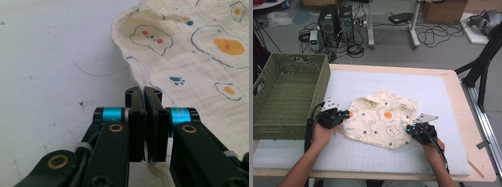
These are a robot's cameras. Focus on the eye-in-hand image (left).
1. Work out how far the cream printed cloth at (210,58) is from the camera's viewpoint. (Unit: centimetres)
19.3 cm
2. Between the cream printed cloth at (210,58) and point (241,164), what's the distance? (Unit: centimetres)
16.2 cm
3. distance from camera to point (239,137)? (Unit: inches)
5.5 in
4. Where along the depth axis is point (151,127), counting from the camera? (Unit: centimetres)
8.0 cm
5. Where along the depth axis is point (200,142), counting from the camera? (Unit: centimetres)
6.2 cm
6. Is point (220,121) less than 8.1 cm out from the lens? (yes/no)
no
